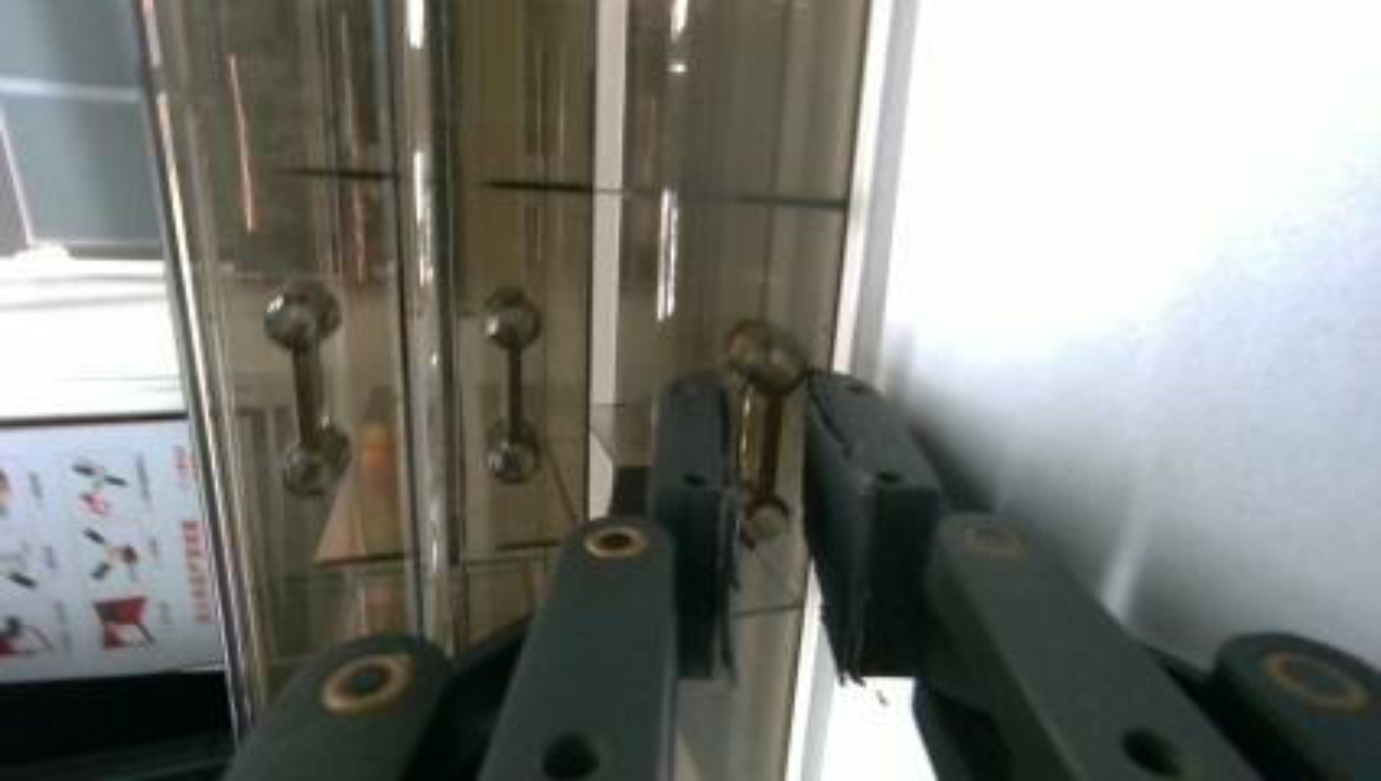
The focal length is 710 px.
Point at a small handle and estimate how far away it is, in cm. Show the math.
Location: (304, 310)
Opposite edges: (300, 281), (312, 492)
Apparent size = sqrt((312 - 300)^2 + (492 - 281)^2) = 211 px
Real size: about 3.1 cm
Distance from the camera = focal length * real size / apparent size = 710 * 3.1 / 211 = 10.4 cm
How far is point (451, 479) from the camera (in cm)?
11.5
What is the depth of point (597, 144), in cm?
10.4
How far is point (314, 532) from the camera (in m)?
0.11
